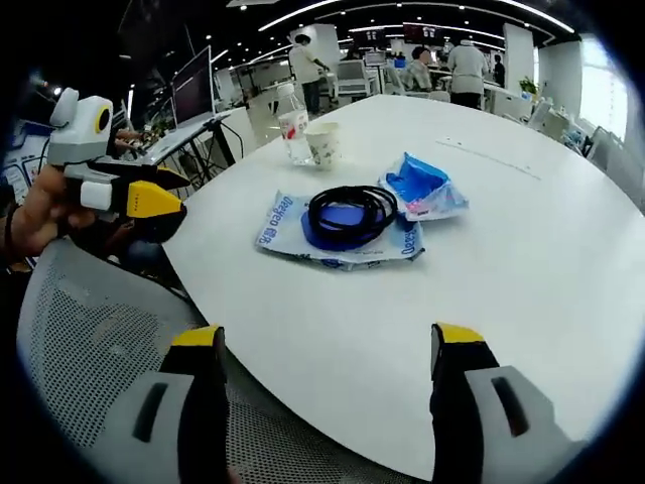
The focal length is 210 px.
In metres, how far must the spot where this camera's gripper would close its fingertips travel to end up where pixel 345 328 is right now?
0.064

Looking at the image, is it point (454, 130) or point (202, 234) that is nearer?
point (202, 234)

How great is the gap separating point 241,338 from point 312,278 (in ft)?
0.334

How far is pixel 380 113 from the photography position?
631 mm

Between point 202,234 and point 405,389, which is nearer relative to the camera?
point 405,389

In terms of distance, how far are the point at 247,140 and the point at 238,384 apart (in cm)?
206.5

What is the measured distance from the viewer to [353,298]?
204 mm

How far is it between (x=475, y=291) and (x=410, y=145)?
359 millimetres

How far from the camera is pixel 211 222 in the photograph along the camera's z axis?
13.70 inches

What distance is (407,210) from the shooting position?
24.2 centimetres

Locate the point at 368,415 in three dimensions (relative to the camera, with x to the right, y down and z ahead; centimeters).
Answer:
(3.4, 14.2, 12.4)

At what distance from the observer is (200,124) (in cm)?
47.6

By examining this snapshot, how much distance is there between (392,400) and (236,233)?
11.72 inches

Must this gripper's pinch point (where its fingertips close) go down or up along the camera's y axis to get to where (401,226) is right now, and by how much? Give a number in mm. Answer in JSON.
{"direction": "up", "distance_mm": 69}

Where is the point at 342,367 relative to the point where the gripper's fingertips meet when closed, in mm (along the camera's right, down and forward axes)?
(3, 56, 31)

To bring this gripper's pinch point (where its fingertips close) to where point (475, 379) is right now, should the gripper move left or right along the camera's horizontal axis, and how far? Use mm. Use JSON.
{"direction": "right", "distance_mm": 44}

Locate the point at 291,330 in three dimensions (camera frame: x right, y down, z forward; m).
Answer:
(-0.033, 0.089, 0.192)

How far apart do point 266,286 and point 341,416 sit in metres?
0.159

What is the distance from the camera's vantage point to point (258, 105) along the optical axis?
4.438 m

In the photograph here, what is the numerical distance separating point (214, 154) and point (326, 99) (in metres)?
2.452

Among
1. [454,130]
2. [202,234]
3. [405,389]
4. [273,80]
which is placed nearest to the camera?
[405,389]

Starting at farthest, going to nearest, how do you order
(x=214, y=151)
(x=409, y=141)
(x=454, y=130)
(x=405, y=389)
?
(x=214, y=151) > (x=454, y=130) > (x=409, y=141) > (x=405, y=389)

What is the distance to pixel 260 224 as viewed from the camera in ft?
1.028

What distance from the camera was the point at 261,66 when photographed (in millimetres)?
3904

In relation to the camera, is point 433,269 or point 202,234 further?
point 202,234

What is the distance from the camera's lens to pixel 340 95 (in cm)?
243.5

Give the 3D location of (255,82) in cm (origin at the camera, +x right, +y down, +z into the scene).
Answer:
(-179.4, -398.3, 418.2)
